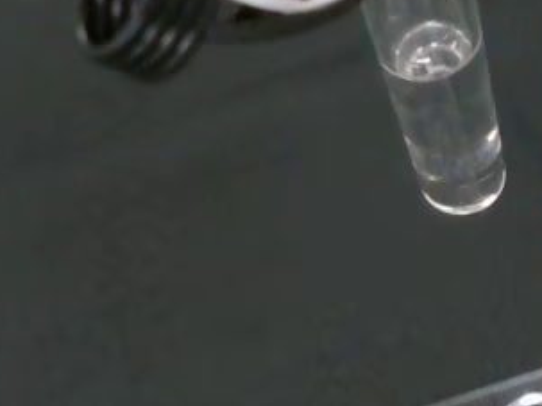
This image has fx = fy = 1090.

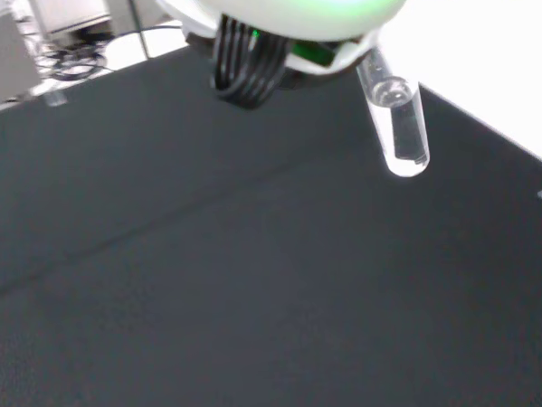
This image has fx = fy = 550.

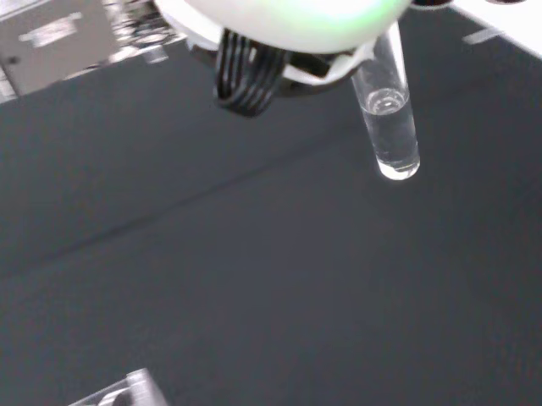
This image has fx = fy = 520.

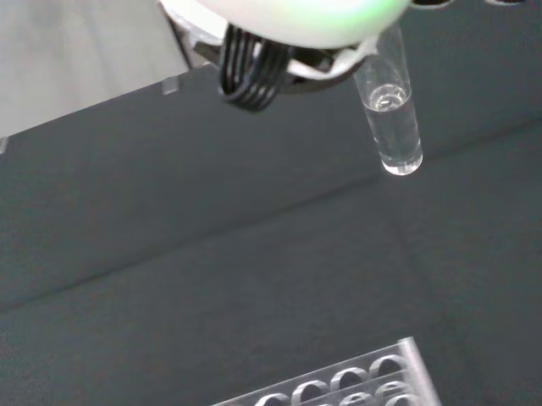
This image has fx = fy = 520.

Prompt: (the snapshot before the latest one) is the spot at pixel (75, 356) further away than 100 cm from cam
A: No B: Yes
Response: A

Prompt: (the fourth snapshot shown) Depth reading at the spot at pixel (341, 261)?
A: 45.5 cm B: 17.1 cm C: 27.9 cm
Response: A

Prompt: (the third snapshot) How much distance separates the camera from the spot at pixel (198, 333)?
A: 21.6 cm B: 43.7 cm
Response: B

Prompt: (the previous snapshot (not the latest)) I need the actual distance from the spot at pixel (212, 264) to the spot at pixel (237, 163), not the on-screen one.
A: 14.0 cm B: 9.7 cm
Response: A

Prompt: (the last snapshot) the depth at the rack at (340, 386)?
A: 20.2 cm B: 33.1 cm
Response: B

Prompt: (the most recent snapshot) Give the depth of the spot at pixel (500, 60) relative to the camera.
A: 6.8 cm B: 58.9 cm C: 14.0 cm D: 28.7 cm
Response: B

